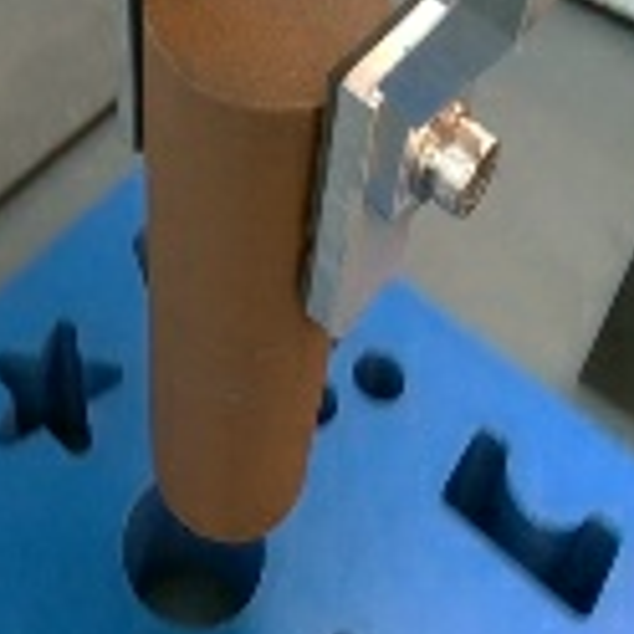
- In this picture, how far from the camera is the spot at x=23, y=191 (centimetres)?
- 37.3 cm
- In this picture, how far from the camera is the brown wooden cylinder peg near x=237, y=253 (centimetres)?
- 13.9 cm
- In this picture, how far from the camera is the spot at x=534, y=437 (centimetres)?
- 27.7 cm
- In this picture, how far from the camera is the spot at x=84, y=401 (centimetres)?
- 27.7 cm
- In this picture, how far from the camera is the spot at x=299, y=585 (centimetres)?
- 23.4 cm
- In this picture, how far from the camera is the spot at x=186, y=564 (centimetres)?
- 28.1 cm
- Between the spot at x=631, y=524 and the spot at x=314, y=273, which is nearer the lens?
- the spot at x=314, y=273
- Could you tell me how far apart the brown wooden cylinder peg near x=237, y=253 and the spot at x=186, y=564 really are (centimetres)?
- 16.4 cm
